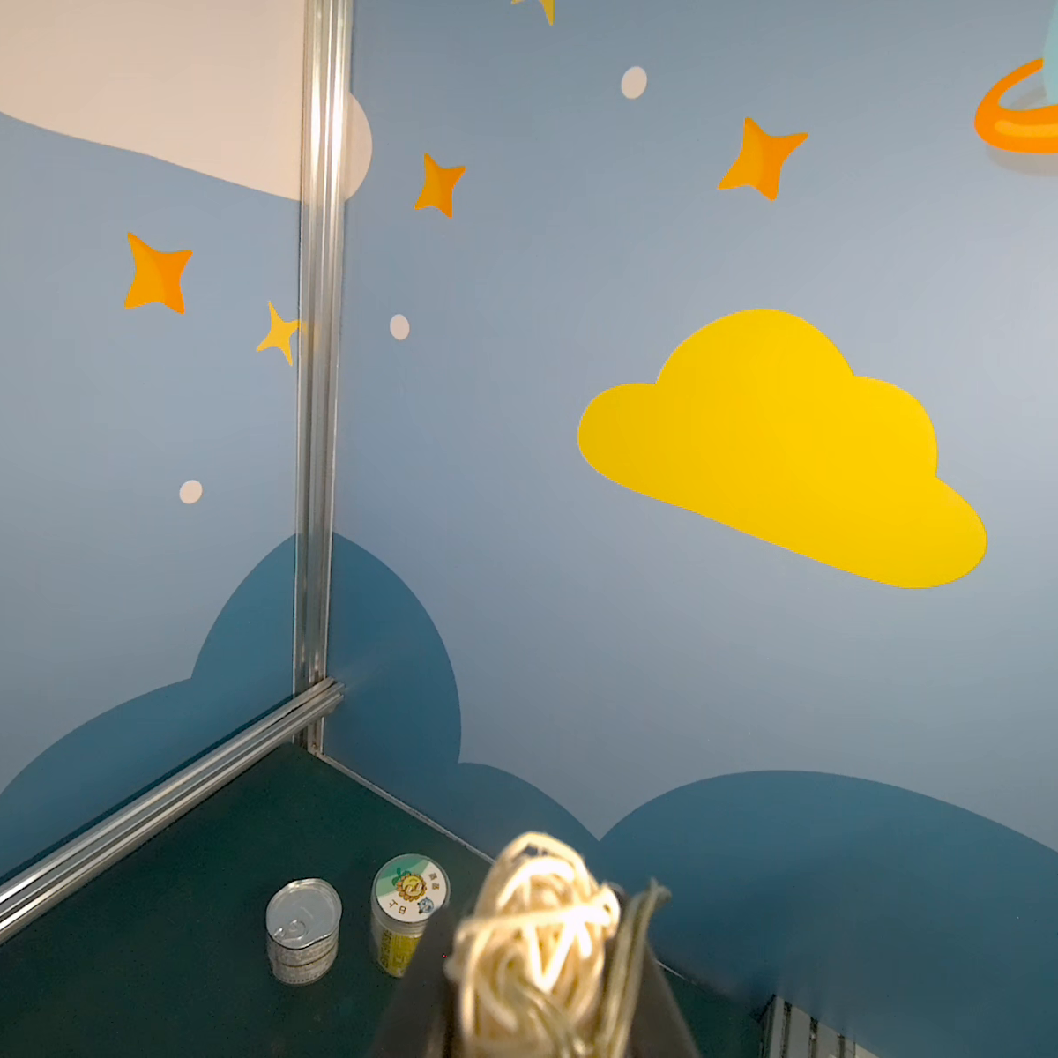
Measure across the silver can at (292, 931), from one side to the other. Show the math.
Physical span ≈ 6.8 cm
Opposite edges: (266, 931), (337, 931)
Apparent span = 337 - 266 = 71 px
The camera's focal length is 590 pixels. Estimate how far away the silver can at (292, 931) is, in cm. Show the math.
Distance = focal length × physical span / apparent span = 590 × 6.8 / 71 = 56.5 cm
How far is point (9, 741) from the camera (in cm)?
53.8
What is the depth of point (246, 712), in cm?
80.3
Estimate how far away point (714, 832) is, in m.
0.658
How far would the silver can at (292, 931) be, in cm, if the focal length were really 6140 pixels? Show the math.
Distance = focal length × physical span / apparent span = 6140 × 6.8 / 71 = 588.1 cm
